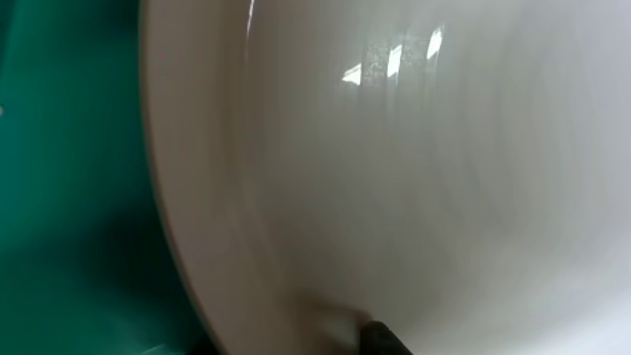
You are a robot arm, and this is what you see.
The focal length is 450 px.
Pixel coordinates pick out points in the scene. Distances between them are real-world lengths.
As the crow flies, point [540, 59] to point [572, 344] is 7.2 centimeters.
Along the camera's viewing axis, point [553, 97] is 9.5 centimeters out.
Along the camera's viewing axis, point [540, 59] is 9.2 centimeters out.
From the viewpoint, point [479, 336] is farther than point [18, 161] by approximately 2.4 centimeters.
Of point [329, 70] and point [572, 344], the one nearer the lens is point [329, 70].
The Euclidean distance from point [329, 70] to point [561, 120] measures 5.2 centimeters.
